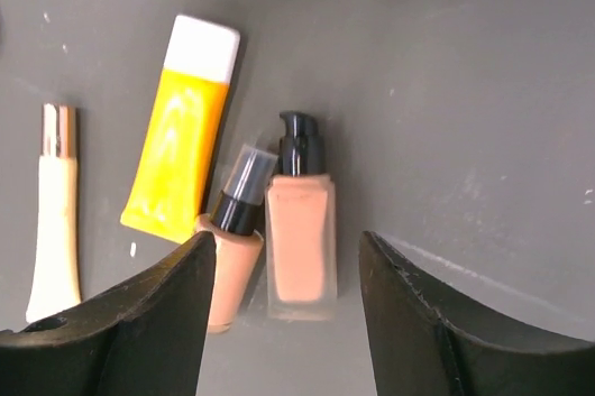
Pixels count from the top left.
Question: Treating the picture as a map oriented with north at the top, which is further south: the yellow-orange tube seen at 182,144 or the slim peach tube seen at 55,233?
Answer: the slim peach tube

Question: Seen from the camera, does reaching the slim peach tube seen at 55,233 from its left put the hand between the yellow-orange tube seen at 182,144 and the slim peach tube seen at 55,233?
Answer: no

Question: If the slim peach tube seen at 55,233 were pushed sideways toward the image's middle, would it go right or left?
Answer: right

